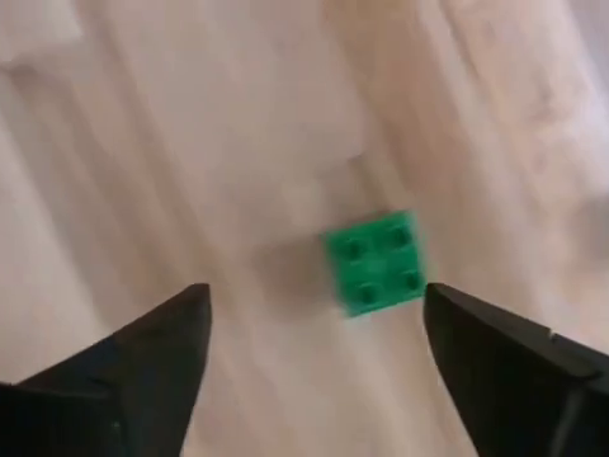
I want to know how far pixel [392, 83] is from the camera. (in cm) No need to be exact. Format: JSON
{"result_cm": 17}
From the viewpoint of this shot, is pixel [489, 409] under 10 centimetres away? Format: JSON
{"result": true}
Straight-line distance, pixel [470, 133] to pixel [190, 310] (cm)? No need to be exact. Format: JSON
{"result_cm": 14}
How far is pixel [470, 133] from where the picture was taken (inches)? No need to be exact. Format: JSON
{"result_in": 7}
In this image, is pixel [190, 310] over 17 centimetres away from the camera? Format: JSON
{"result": false}
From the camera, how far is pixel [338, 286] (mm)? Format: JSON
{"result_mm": 171}
